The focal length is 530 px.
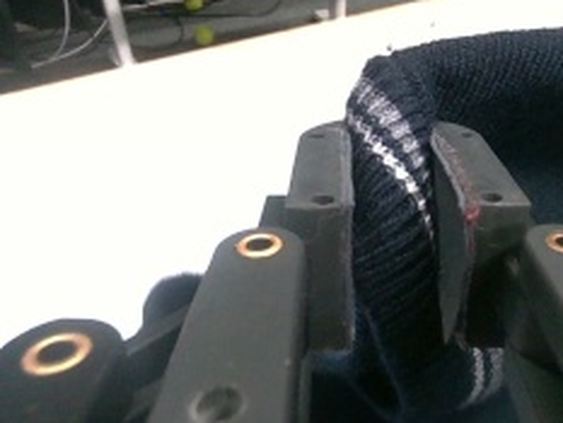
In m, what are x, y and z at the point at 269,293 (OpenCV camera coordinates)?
(-0.001, 0.011, 0.069)

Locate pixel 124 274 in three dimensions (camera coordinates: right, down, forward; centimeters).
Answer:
(-7.7, 3.1, 27.8)

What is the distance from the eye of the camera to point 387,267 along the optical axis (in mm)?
102

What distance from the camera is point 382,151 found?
10.8cm

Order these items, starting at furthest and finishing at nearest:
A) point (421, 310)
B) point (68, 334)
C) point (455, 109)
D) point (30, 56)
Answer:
1. point (30, 56)
2. point (455, 109)
3. point (421, 310)
4. point (68, 334)

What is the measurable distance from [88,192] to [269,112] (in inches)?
5.13

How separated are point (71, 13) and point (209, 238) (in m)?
1.752

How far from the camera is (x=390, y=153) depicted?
0.107m

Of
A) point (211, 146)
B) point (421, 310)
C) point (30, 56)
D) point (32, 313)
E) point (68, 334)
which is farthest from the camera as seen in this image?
point (30, 56)

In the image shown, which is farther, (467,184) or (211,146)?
(211,146)

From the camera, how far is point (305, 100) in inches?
15.18

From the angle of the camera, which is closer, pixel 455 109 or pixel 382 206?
pixel 382 206

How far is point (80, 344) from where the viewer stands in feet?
0.221

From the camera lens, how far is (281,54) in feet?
1.528

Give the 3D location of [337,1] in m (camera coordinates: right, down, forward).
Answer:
(0.196, -0.734, 1.806)

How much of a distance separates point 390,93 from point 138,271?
7.72 inches

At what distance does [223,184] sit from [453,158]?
0.234m

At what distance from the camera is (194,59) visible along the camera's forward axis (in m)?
0.463

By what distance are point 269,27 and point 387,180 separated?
1925mm

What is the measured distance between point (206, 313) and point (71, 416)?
0.057ft

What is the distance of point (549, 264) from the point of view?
0.226 feet

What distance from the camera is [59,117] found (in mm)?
401

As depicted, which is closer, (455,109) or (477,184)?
(477,184)
